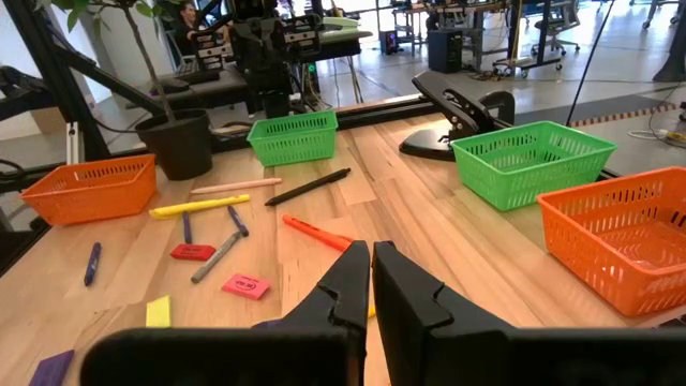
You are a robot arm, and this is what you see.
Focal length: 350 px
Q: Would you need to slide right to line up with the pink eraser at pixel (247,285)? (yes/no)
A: no
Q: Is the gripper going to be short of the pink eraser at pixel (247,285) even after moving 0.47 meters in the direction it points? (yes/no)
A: no
